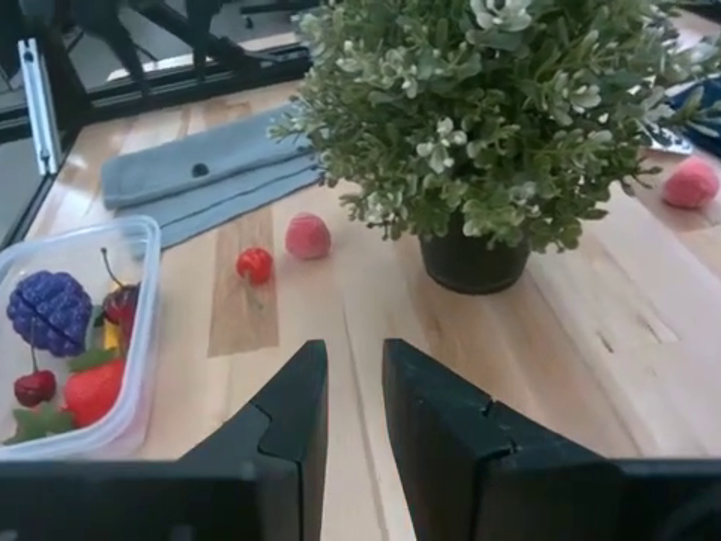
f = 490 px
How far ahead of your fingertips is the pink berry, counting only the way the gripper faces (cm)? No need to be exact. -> 23 cm
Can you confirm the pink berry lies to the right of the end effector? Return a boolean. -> true
